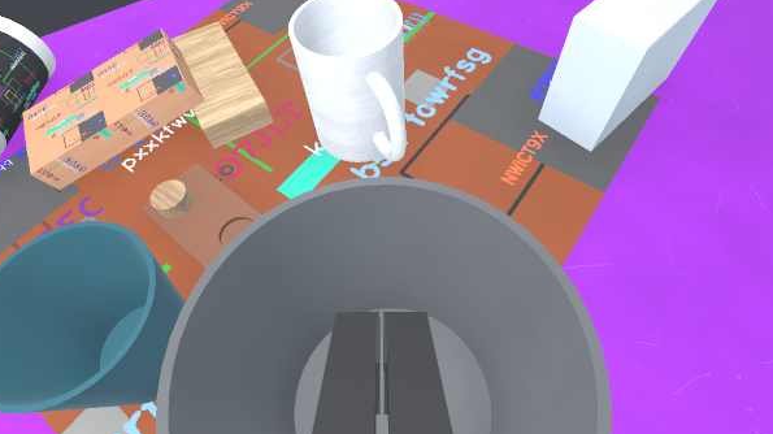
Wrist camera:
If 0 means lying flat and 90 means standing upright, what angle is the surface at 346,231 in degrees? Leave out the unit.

83

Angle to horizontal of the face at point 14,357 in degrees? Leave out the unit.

80

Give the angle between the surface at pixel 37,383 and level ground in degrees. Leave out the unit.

80

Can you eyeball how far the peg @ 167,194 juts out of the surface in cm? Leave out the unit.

1.2

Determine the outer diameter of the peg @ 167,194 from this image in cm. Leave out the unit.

2.4

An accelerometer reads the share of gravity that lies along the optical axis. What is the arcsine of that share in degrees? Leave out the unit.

59

